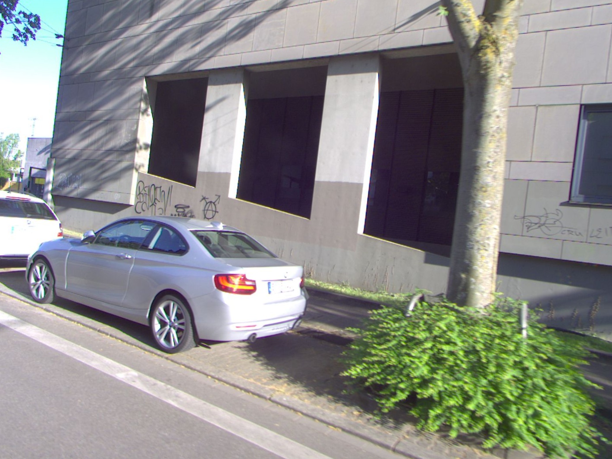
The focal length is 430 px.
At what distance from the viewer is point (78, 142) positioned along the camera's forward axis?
49.3 ft

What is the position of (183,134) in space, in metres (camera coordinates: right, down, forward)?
(-5.87, -4.41, 20.50)

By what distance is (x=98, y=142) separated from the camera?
47.1ft

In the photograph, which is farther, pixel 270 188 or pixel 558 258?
pixel 270 188

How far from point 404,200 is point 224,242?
11.0m

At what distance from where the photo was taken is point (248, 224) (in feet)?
36.4

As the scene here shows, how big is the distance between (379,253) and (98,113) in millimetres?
10947

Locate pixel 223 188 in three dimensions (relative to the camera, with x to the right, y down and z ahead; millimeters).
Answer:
(-2255, -1064, 11617)

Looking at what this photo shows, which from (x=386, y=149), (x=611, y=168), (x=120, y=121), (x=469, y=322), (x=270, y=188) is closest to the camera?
(x=469, y=322)

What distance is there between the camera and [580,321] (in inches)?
287

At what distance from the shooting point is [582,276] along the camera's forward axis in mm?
7312

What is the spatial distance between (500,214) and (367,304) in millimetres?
3947

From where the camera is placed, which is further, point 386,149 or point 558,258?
point 386,149

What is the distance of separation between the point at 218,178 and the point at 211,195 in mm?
510

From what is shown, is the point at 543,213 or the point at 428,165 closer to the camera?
the point at 543,213

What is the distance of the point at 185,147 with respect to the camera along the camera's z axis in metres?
20.6

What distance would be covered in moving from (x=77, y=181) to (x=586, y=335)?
50.1ft

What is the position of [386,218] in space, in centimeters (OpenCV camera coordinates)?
(305, -42, 1618)

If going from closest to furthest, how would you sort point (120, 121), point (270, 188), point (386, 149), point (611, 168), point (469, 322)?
point (469, 322)
point (611, 168)
point (120, 121)
point (386, 149)
point (270, 188)

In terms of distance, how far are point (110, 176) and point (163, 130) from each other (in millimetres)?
6179

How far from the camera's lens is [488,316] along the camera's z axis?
13.2 ft

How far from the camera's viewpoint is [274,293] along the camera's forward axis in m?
4.71

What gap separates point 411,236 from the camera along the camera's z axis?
1568 centimetres
